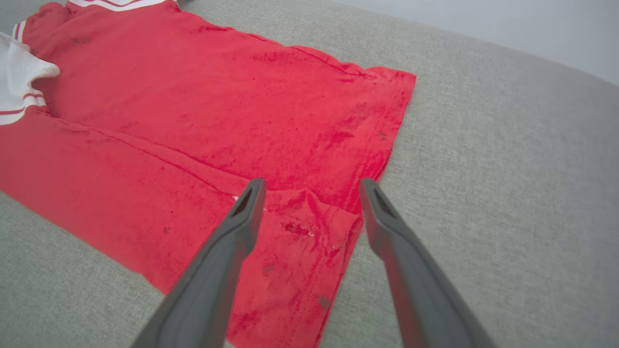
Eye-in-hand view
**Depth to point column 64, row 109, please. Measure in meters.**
0.212 meters

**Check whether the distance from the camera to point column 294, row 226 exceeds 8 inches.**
nope

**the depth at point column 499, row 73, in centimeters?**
24.6 centimeters

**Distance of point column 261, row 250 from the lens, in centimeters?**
15.9 centimeters

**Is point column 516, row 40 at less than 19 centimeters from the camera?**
nope

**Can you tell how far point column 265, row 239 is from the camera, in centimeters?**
16.2 centimeters

